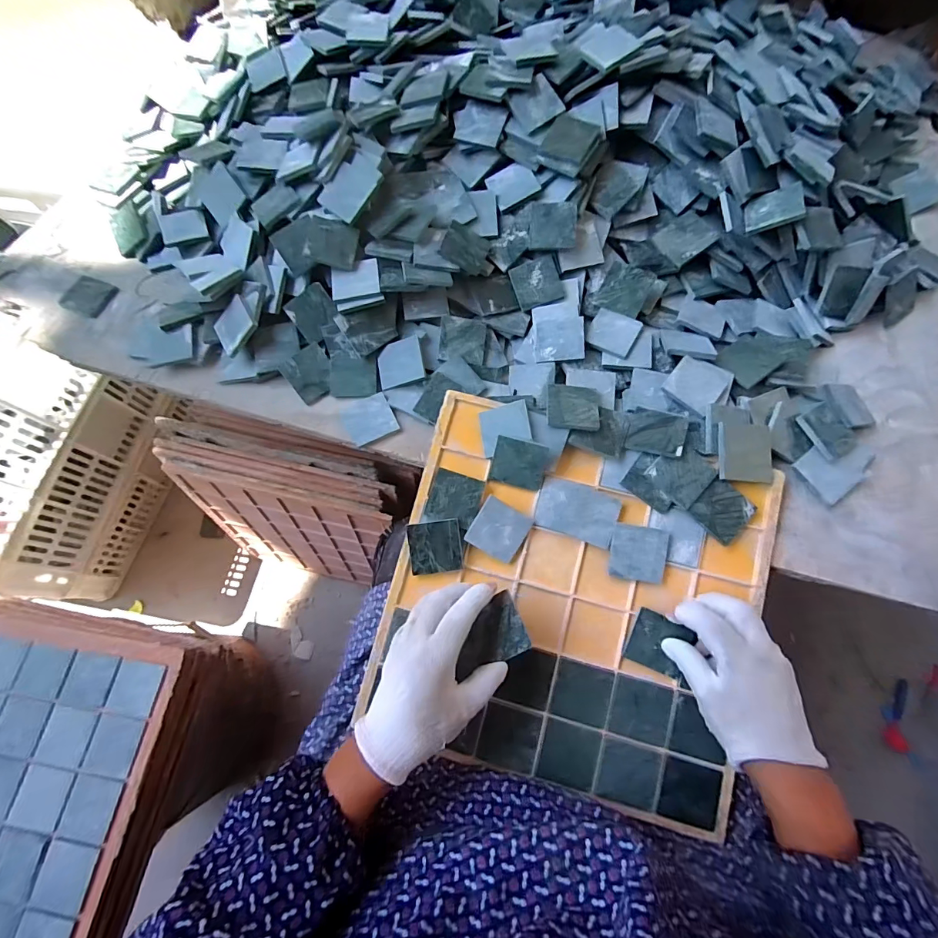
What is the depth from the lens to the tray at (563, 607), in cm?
39.3
